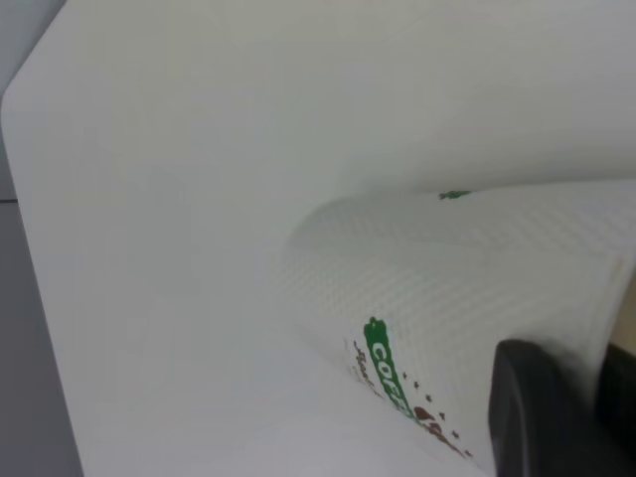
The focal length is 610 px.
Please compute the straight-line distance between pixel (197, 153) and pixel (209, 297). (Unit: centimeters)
The distance is about 7.9 centimeters.
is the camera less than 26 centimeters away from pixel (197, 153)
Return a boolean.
false
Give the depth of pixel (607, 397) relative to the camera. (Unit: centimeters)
Approximately 10.4 centimeters.
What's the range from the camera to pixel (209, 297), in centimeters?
Roughly 33.6 centimeters from the viewpoint.
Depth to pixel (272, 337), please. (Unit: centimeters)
I'd say 30.6 centimeters.
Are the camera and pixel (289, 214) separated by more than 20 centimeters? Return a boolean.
true
